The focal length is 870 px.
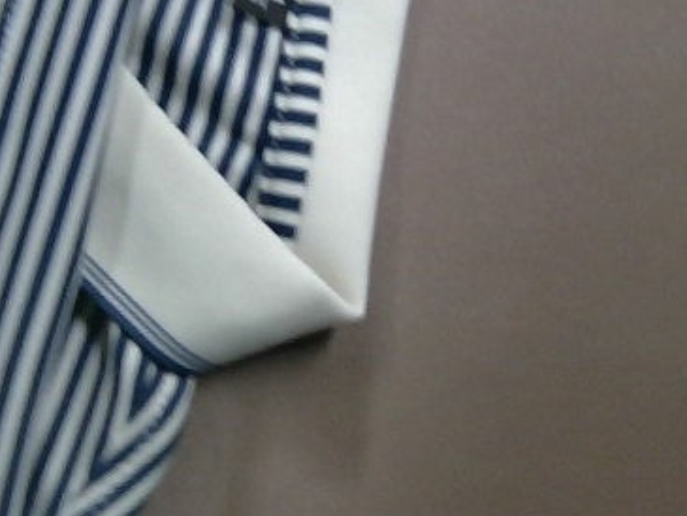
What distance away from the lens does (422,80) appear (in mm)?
222

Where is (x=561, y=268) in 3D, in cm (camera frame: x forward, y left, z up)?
(23.5, -5.7, -0.3)

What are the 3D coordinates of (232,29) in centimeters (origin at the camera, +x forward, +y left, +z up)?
(20.2, 2.6, 5.4)

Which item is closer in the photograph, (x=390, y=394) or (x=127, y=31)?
(x=127, y=31)

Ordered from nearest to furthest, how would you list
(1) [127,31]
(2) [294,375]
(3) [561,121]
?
(1) [127,31] < (2) [294,375] < (3) [561,121]

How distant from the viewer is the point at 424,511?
221mm

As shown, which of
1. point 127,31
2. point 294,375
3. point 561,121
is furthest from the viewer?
point 561,121

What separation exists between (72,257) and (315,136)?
0.203 feet

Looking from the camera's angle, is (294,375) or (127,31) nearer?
(127,31)

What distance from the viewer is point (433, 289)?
22.3cm

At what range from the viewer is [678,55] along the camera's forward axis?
0.248m

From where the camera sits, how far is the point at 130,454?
189mm

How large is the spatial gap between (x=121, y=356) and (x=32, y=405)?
0.070 ft

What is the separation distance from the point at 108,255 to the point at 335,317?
53 mm

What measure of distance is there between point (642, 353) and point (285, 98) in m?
0.120

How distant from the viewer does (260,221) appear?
197mm

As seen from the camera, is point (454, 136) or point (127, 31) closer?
point (127, 31)

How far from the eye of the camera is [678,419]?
0.808 ft

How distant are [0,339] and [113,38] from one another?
0.070 m

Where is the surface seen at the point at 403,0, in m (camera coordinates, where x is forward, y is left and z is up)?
(0.217, -0.015, 0.064)

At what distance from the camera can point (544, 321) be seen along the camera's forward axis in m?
0.233

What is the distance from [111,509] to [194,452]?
2.3 cm

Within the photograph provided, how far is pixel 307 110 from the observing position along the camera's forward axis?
203 mm
